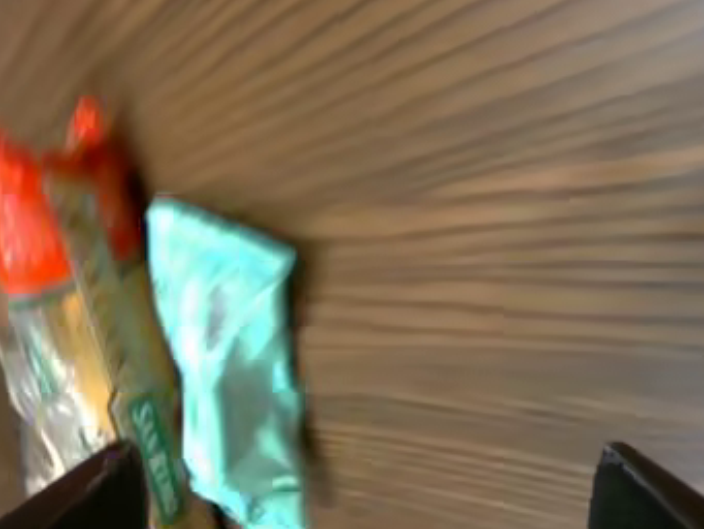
- At what distance from the camera does the point at <298, 290> appear, in cm? Tell me briefly.
- Estimated at 25.8 cm.
- Guess how far the point at <126, 7> is from the lens. Report lengths in cm. Answer in a sentence.
- The depth is 26.6 cm.
- Tell me how far into the scene the point at <432, 455> sits, measured from the camera. Report lengths in cm. Tell me briefly.
- Roughly 24.3 cm.
- How long would a straight line from the point at <347, 418> to the point at <432, 455> be, in cm? Answer in a sentence.
- It comes to 3.8 cm.
- hey which is further back, the point at <416, 267> or the point at <201, 255>
Answer in a sentence.
- The point at <201, 255> is the more distant one.
- Would you say the point at <409, 317> lies more than 11 cm from where the camera is? (Y/N)
- Y
